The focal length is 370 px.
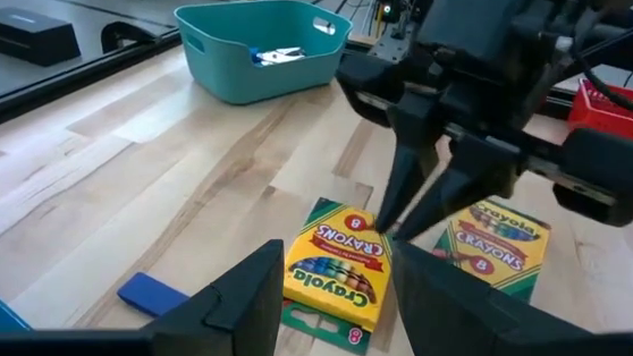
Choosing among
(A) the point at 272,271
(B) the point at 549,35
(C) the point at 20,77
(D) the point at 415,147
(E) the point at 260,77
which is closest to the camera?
(A) the point at 272,271

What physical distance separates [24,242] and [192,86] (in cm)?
27.7

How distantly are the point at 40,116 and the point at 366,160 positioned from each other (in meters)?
0.342

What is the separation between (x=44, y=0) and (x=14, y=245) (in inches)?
161.49

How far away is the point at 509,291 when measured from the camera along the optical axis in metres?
0.254

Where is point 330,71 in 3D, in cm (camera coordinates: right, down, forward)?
(1.8, -14.2, 49.7)

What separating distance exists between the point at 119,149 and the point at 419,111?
0.276m

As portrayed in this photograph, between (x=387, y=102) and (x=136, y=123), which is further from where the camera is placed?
(x=136, y=123)

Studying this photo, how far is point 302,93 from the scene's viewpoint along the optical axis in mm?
487

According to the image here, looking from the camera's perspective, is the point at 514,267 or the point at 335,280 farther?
the point at 514,267

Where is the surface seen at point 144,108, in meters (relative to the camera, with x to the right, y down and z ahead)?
(-0.193, -0.078, 0.408)

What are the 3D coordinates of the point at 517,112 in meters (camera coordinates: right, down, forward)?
(0.113, -0.036, 0.209)

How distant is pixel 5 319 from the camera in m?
0.177

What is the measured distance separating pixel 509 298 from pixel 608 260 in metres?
0.316

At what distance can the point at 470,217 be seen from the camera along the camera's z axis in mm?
311

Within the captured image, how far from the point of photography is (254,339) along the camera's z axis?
2.79 inches

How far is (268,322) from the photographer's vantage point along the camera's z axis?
83 millimetres

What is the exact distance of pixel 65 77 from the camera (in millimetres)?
413

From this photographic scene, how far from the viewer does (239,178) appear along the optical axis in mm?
332

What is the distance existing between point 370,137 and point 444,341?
14.00 inches

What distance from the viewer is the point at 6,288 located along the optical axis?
0.216m

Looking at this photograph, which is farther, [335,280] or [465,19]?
[335,280]

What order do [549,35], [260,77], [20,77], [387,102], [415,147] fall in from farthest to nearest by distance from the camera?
[20,77]
[260,77]
[387,102]
[415,147]
[549,35]
